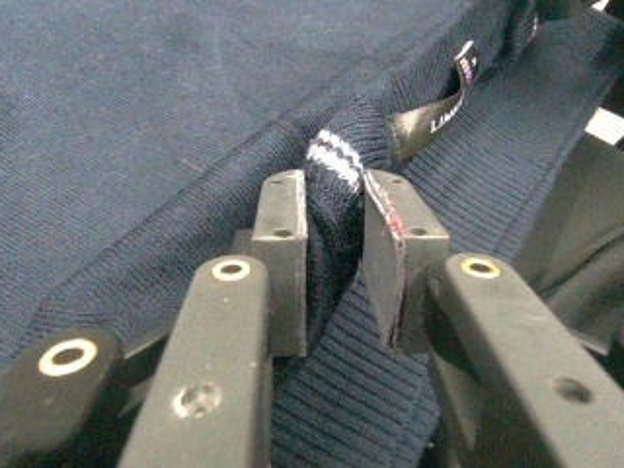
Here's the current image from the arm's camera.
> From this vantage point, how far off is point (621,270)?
169 millimeters.
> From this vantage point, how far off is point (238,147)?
164 millimeters.
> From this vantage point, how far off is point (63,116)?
162 millimeters.
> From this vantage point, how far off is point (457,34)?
168 millimeters.
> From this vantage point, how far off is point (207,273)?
76 millimeters.
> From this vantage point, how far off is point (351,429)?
119 millimeters.
